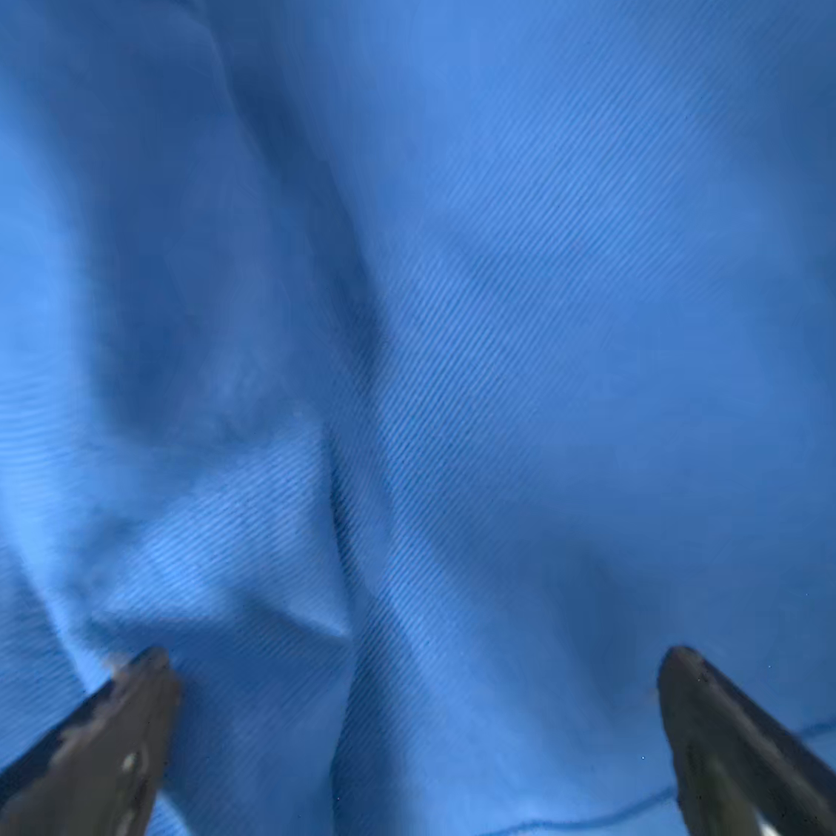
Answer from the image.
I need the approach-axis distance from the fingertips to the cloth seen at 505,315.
About 1.5 in
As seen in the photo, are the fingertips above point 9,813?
Yep
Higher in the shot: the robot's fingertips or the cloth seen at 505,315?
The cloth seen at 505,315
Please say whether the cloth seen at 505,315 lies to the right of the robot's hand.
Yep
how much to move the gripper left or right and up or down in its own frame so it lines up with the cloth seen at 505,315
Right 0.7 in, then up 2.1 in
